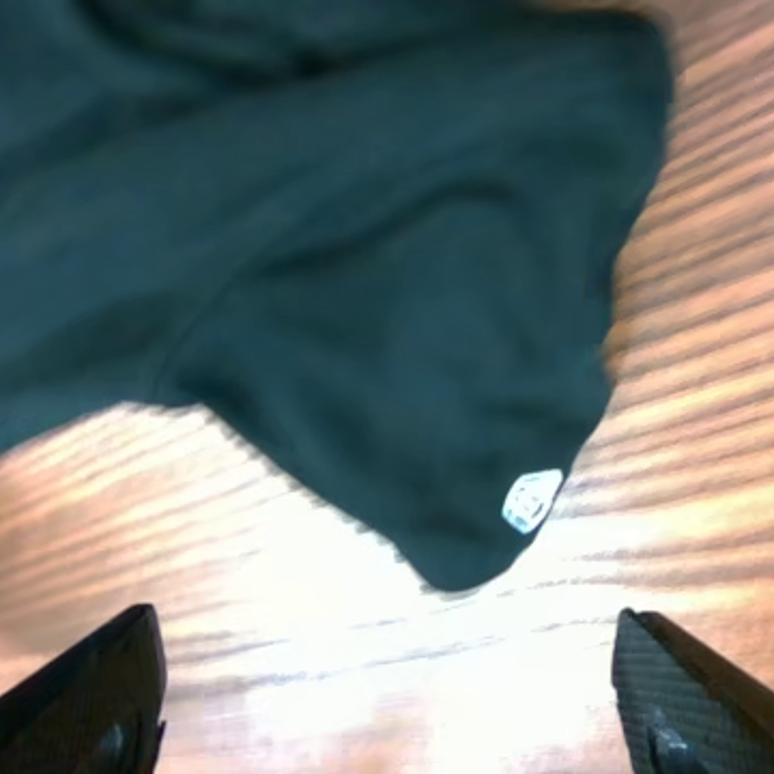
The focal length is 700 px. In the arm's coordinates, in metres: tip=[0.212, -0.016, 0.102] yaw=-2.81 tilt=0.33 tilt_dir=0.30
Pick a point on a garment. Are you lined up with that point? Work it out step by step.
Garment: pixel (261, 207)
Spot straight below the gripper: (539, 353)
Offset right in the picture ≈ -0.084 m
Offset up in the picture ≈ 0.035 m
Picture right, in the arm's axes = (cos(yaw), sin(yaw)) = (cos(-2.81), sin(-2.81)) = (-0.946, -0.326)
Picture up, in the arm's axes = (-sin(yaw), cos(yaw)) = (0.326, -0.946)
Move = offset right * picture right + offset up * picture up = -0.084 * (-0.946, -0.326) + 0.035 * (0.326, -0.946) = (0.091, -0.006) m
Target = tip + move = (0.212, -0.016) + (0.091, -0.006) = (0.303, -0.022) m
Length of the move = sqrt(0.091^2 + (-0.006)^2) = 0.091 m
Lined up (within 0.02 m)? 0.091 >= 0.02, so no
